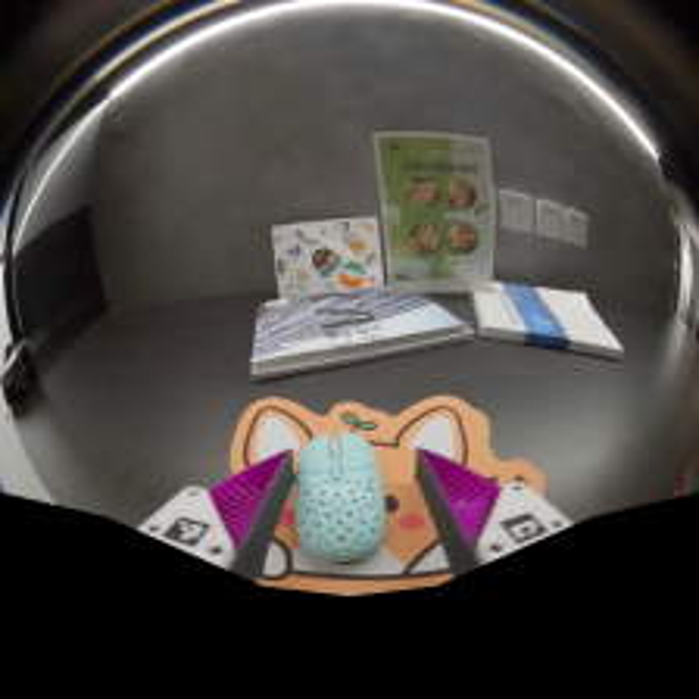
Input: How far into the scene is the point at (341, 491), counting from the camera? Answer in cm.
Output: 14.8 centimeters
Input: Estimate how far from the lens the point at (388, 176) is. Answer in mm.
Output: 404 millimeters
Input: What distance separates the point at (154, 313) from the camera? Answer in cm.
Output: 56.9 centimeters
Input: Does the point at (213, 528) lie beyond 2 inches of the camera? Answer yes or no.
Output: yes
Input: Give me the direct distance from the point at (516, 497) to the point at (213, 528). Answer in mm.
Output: 116 millimeters
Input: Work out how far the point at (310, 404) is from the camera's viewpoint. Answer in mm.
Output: 279 millimeters
